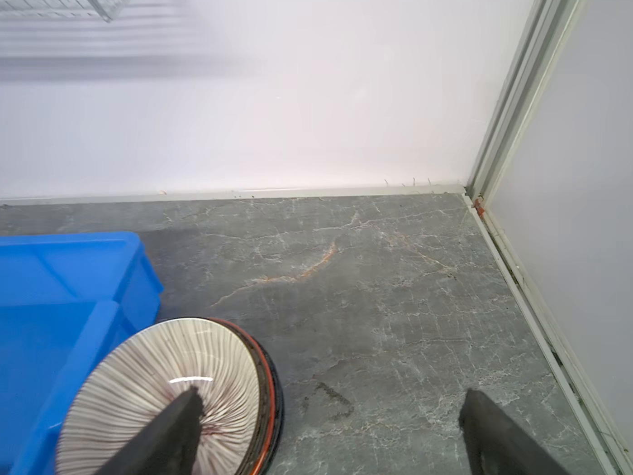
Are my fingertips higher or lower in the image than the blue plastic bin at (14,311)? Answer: Lower
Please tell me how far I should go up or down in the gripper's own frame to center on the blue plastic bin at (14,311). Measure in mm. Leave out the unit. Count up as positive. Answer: -143
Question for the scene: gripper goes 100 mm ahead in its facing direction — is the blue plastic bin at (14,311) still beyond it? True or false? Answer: True
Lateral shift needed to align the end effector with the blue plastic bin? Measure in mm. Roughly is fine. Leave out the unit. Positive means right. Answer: -360
